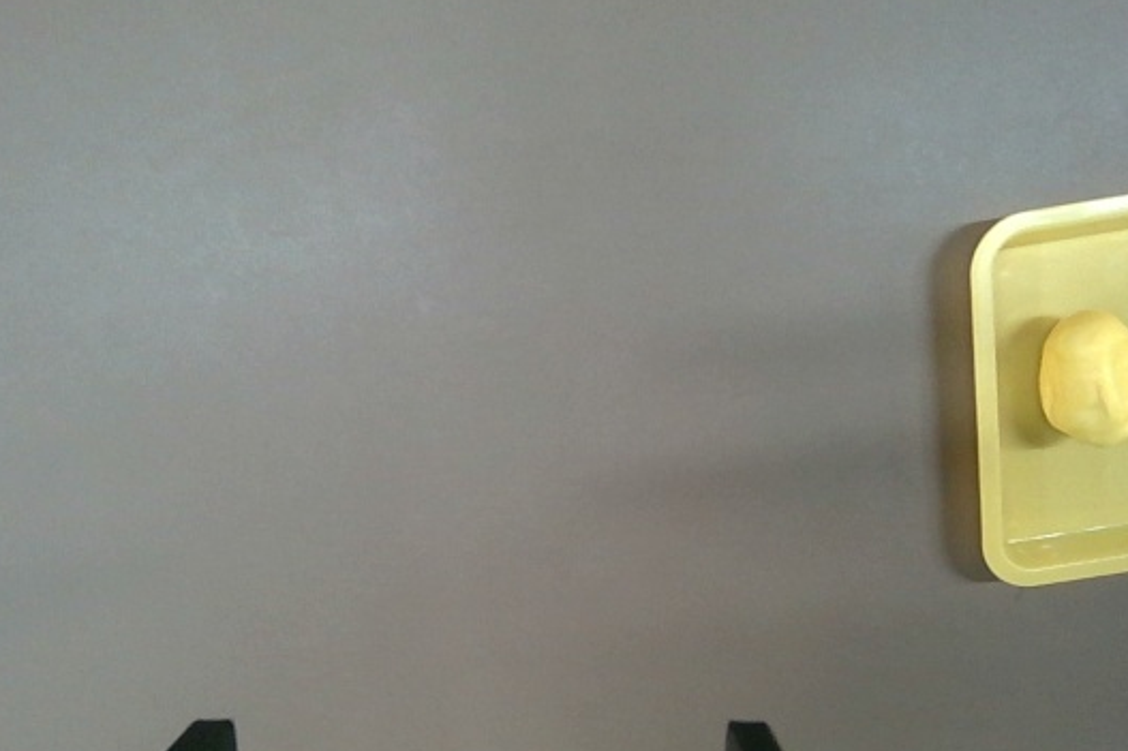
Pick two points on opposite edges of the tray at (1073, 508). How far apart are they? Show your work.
Actual size ≈ 26.1 cm
Edge pixels: (1090, 203), (1107, 574)
Size in pixels = √((1107 − 1090)² + (574 − 203)²) = 371 px
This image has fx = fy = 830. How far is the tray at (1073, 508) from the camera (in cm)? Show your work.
Distance from the camera = focal length × actual size ÷ size in pixels = 830 × 26.1 ÷ 371 = 58.4 cm
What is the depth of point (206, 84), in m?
0.550
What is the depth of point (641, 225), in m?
0.565
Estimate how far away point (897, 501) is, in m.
0.602
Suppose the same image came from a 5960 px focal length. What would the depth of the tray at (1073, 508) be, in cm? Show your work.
Distance from the camera = focal length × actual size ÷ size in pixels = 5960 × 26.1 ÷ 371 = 419.3 cm
